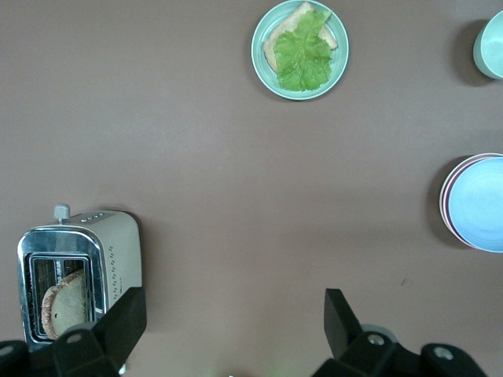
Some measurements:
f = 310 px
lateral correction for the toaster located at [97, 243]: left
the toaster offset from the jaw tips along pointing direction (inches): 14.0
